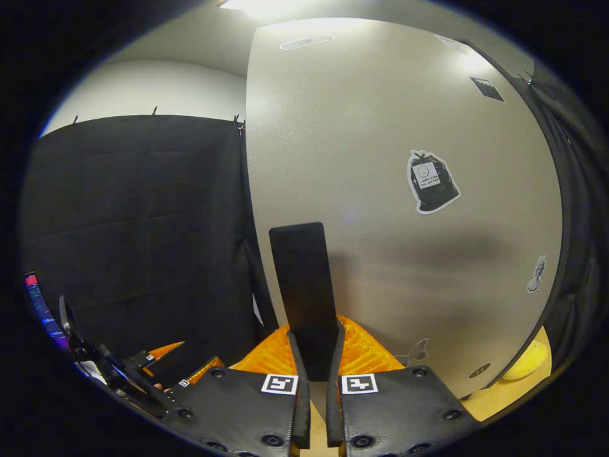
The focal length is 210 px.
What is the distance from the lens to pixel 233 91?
1594 millimetres

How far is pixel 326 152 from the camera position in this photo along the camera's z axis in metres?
0.146

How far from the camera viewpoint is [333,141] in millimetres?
144

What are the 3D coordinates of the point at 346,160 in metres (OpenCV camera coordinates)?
(0.031, -0.058, 0.143)

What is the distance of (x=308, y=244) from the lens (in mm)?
114

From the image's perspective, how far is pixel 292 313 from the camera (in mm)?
121

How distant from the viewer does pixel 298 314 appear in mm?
119

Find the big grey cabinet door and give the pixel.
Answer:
[394,190]

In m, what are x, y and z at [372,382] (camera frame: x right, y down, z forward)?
(0.026, 0.071, 0.055)

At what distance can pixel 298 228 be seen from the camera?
11.4 centimetres

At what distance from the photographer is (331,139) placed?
5.67 inches
